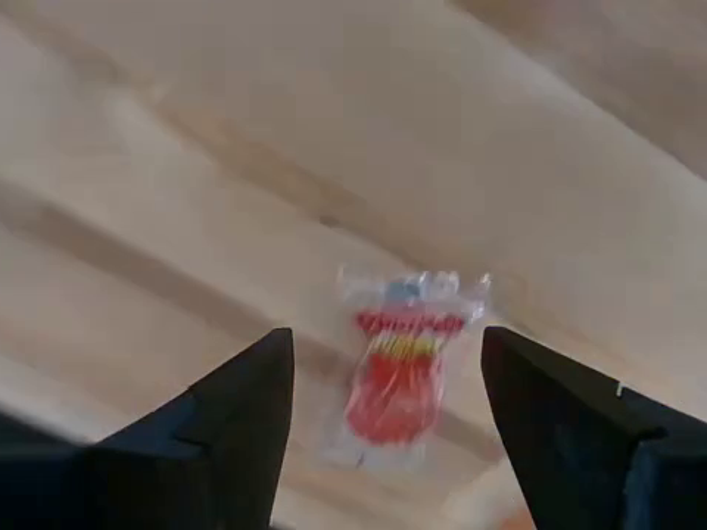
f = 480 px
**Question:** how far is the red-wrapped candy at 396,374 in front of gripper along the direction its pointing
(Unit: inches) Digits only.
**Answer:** 0.6

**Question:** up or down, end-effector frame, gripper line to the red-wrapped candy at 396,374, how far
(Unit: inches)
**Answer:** down 0.6

